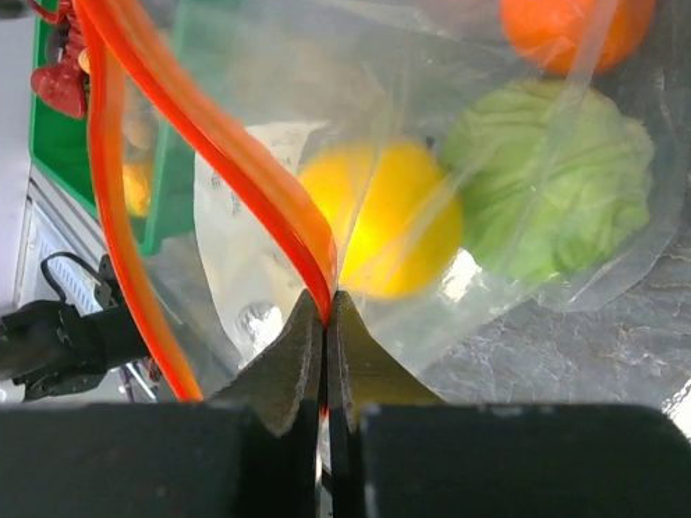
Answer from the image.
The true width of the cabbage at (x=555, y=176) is 8.3 centimetres.
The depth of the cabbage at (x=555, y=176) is 23.1 centimetres.
